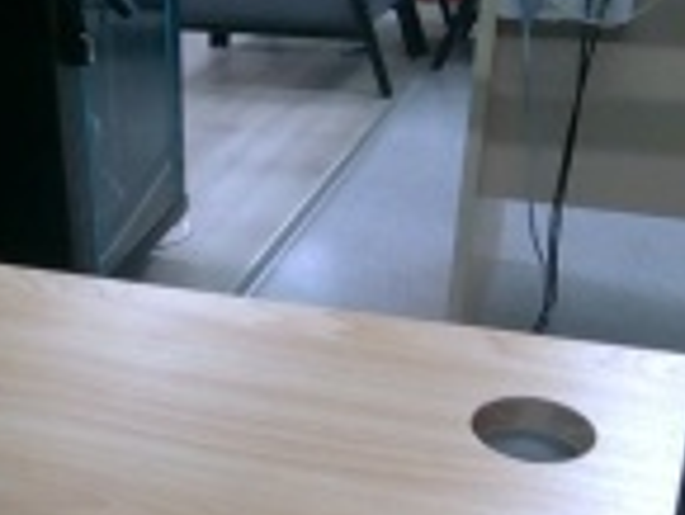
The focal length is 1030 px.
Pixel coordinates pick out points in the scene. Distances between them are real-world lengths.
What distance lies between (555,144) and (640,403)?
45.48 inches

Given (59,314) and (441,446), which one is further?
(59,314)

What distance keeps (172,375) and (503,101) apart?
1183 millimetres

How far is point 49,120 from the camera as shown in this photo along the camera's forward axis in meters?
1.538

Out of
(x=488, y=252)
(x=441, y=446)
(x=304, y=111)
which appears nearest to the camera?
(x=441, y=446)

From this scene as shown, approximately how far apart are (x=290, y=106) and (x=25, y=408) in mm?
2938

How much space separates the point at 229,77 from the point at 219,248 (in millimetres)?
1507

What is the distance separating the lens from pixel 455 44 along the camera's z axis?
3.982 metres

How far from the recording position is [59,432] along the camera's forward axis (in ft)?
1.362

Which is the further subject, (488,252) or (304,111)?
(304,111)

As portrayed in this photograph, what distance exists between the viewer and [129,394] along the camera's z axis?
0.447 metres

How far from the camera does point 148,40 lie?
1977mm

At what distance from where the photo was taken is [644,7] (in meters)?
1.489

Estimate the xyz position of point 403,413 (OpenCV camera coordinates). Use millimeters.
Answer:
(25, 67, 442)

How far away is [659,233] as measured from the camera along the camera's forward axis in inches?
93.63

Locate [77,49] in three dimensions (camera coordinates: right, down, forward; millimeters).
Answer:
(-405, -316, 1564)

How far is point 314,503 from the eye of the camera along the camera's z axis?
381 mm

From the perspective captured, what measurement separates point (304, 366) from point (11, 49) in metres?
1.149

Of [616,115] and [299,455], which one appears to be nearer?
[299,455]

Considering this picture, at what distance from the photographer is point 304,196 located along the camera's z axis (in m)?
2.585

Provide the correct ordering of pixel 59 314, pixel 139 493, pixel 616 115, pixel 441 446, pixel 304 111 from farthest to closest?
pixel 304 111
pixel 616 115
pixel 59 314
pixel 441 446
pixel 139 493

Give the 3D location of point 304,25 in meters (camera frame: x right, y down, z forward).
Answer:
(-0.139, -0.746, 3.469)

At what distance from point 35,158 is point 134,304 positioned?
1095 millimetres
